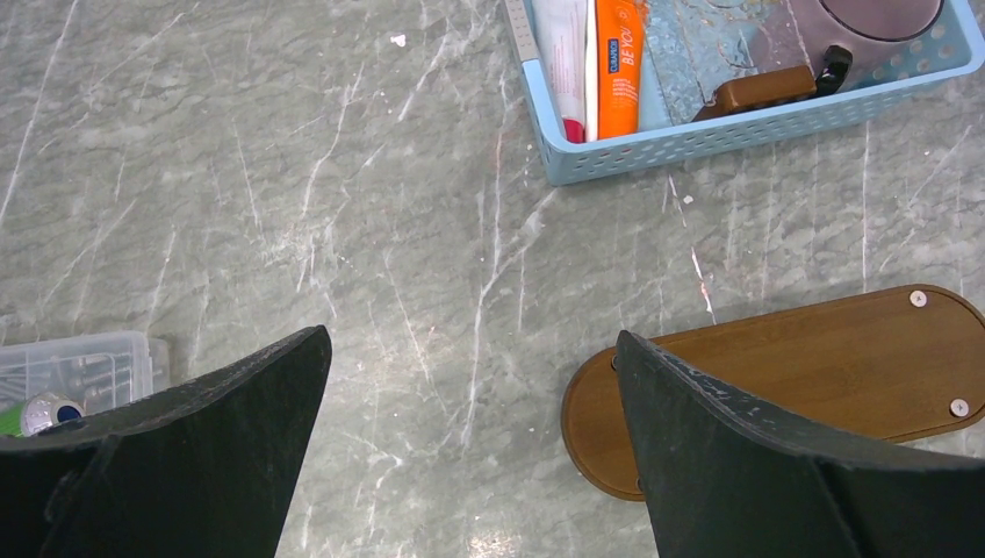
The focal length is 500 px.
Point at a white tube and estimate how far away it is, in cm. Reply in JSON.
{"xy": [559, 57], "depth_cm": 37.3}
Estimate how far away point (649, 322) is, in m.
0.366
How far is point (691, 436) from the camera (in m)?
0.094
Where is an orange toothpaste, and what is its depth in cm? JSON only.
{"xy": [627, 31], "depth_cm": 38.4}
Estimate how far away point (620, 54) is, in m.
0.373
